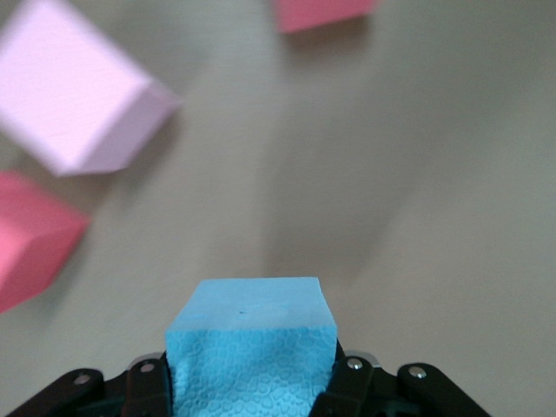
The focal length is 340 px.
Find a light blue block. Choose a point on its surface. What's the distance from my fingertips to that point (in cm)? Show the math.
Where the fingertips would meet: pixel (257, 332), depth: about 16.4 cm
Light blue block: pixel (252, 342), depth: about 10.8 cm
Ahead = object depth - fingertip depth = 10.8 - 16.4 = -5.6 cm
Right of the fingertips: about 0.2 cm
Down from the fingertips: about -1.7 cm
Straight-line distance = sqrt(ahead^2 + right^2 + down^2) = sqrt((-5.6)^2 + 0.2^2 + (-1.7)^2) = 5.9 cm
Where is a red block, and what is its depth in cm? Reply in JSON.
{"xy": [41, 229], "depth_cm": 18.4}
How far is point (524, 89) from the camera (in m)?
0.224
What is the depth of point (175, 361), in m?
0.106
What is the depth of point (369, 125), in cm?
22.5
